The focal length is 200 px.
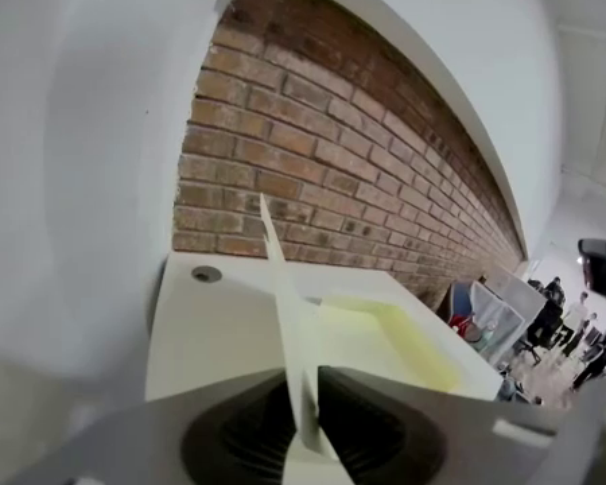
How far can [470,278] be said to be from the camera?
149.5 cm

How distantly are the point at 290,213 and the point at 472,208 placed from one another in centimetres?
108.7

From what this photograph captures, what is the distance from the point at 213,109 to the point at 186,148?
9.8 cm

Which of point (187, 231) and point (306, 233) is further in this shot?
point (306, 233)

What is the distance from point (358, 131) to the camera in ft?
1.72

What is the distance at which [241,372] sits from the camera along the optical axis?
0.790ft

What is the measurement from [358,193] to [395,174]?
0.16 metres

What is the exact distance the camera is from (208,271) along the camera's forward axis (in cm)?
42.8

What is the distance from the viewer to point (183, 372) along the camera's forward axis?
0.682ft

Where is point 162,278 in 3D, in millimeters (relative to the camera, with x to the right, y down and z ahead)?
(-315, 72, 394)

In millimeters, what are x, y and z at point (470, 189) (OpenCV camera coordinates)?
(869, -305, 885)

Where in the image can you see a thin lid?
(279, 294)

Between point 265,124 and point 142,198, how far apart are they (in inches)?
12.12

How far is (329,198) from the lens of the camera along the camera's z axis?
57.9cm

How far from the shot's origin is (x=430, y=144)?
0.65 metres

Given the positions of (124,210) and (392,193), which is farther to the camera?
(392,193)

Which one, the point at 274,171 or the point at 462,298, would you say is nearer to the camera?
the point at 274,171

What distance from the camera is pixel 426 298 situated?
3.928 ft
